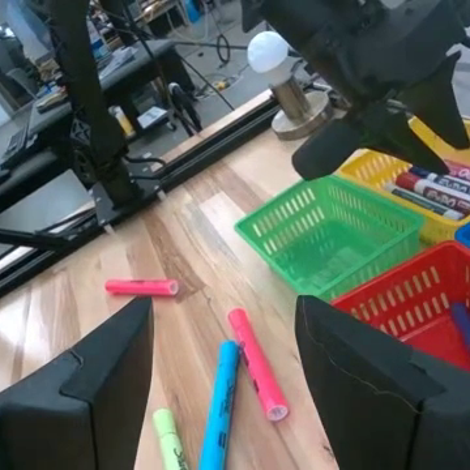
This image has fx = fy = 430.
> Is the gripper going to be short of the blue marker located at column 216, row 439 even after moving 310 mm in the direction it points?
No.
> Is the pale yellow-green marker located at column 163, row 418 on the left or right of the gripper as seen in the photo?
left
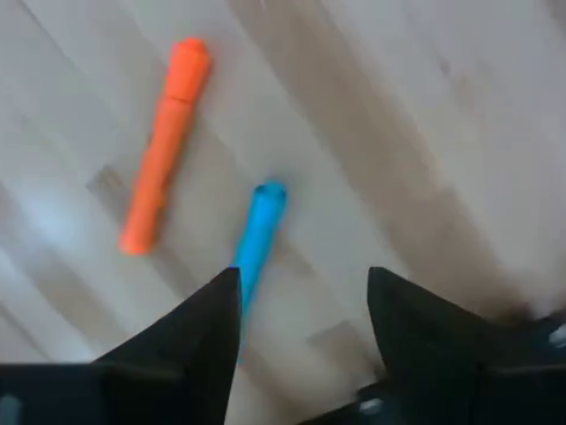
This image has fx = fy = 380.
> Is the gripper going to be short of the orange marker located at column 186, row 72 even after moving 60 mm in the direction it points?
Yes.
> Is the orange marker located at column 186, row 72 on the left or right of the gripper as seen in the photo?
left
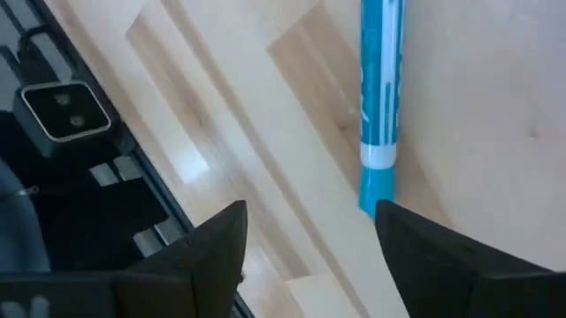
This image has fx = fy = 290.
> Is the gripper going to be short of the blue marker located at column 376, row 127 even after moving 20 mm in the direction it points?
Yes.
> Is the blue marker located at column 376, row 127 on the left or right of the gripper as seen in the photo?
right
